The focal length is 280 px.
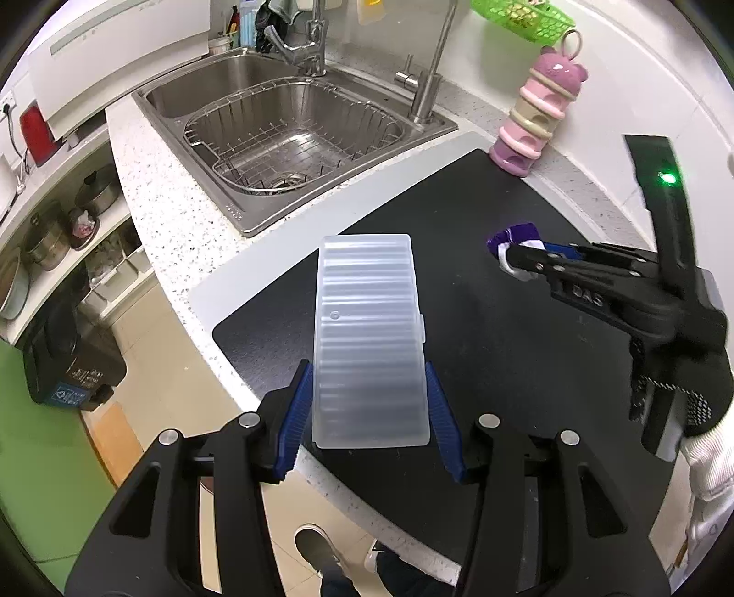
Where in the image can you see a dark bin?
[69,362]

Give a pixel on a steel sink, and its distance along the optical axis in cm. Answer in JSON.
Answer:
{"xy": [275, 133], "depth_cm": 50.7}

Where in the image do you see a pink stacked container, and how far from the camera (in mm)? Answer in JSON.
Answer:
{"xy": [536, 115], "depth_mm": 272}

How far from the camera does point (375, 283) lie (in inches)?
5.29

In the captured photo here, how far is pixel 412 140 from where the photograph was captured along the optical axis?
0.354m

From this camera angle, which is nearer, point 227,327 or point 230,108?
point 227,327

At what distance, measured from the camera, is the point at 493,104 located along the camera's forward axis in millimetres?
378

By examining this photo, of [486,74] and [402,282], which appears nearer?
[402,282]

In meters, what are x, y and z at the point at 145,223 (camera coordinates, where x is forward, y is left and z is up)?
(0.241, 0.252, 0.084)

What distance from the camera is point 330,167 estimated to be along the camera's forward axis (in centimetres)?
50.6

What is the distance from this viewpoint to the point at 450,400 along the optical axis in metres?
0.094

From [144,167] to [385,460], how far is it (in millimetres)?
465

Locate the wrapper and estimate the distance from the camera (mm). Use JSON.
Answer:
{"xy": [525, 231], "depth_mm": 200}

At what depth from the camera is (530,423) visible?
20.5 cm

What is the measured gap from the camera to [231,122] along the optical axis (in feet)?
1.410

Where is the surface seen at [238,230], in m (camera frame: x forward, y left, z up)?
(0.252, 0.126, 0.065)

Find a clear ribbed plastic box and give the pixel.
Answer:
(369, 331)

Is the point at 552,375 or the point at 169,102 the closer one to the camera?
the point at 552,375

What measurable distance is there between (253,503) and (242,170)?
22.66 inches

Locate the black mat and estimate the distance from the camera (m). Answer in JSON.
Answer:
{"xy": [458, 285], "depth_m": 0.258}

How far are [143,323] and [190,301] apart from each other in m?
1.139

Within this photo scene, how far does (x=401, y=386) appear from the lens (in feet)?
0.381

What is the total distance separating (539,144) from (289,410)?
0.442 metres
